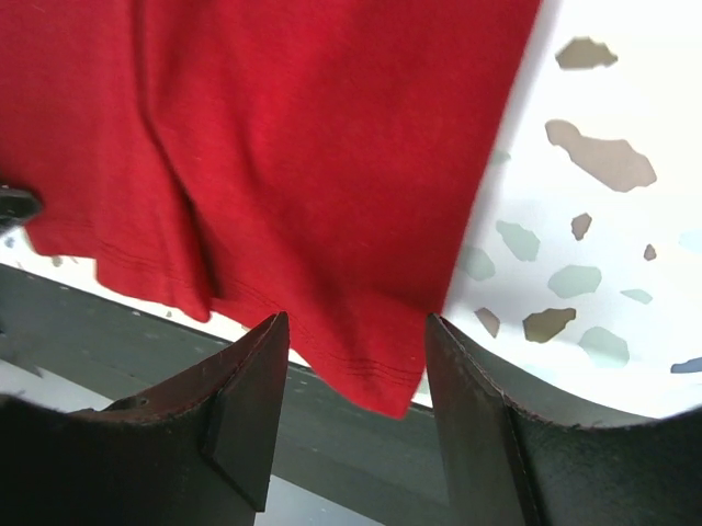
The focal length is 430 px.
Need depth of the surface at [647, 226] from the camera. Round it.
12cm
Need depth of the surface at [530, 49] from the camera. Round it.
11cm
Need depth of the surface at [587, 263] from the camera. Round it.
13cm
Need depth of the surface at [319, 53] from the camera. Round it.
12cm
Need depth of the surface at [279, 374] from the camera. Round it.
13cm
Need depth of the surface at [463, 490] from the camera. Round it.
9cm
